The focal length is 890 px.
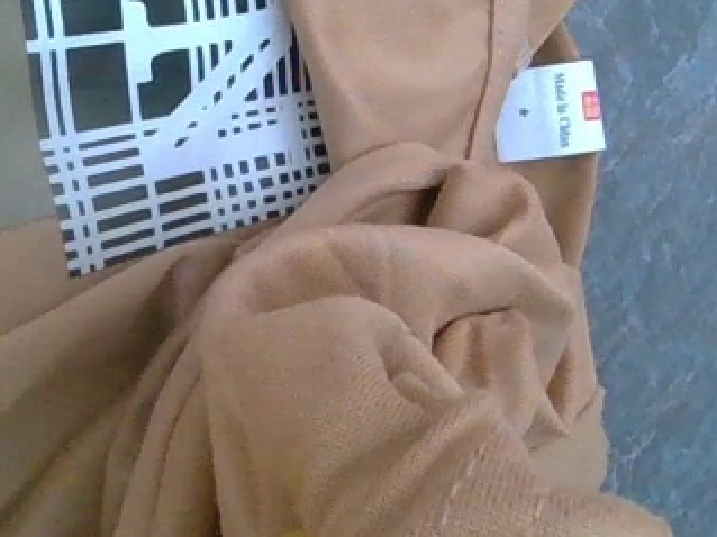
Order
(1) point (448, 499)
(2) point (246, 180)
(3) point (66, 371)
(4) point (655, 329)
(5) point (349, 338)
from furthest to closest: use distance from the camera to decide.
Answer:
(4) point (655, 329)
(2) point (246, 180)
(3) point (66, 371)
(5) point (349, 338)
(1) point (448, 499)

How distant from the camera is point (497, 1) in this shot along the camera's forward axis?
0.687ft

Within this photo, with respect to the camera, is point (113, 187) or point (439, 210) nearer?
point (113, 187)

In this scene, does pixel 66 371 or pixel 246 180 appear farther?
pixel 246 180

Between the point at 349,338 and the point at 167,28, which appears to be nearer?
the point at 349,338

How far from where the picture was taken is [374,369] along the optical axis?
0.299ft

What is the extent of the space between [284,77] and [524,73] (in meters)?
0.09

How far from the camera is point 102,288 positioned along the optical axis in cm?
15.4

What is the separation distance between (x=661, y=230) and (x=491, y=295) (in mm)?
170

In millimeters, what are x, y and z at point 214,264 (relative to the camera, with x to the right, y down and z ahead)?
(-28, -1, 169)

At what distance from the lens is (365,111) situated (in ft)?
0.59

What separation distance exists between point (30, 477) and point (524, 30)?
6.07 inches

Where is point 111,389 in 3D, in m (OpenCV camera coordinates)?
(-0.045, 0.022, 0.160)

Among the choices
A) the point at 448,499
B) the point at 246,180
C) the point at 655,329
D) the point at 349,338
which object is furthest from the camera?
the point at 655,329

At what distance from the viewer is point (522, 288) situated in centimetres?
16.8

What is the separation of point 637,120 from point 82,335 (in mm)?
213

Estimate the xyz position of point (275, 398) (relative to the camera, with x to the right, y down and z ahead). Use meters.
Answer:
(-0.009, 0.013, 0.092)

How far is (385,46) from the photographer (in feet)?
0.61

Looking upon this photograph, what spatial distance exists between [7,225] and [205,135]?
43 mm

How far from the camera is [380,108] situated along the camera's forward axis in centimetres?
18.5

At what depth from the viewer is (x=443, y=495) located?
0.07 meters

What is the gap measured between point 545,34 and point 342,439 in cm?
17.7

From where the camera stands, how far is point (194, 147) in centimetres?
17.0
